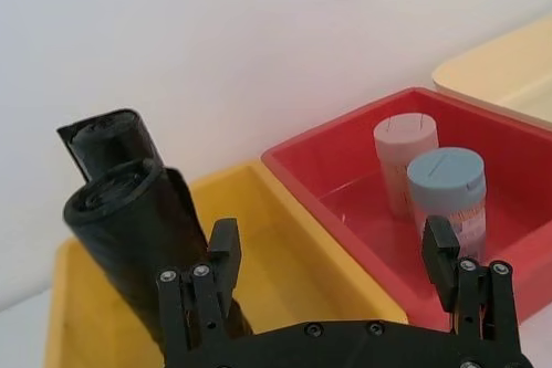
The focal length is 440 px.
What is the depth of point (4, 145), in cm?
37.0
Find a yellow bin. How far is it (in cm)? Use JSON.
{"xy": [82, 363], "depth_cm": 26.9}
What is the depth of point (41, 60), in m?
0.359
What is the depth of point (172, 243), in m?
0.196
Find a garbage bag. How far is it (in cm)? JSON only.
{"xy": [126, 229], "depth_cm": 17.9}
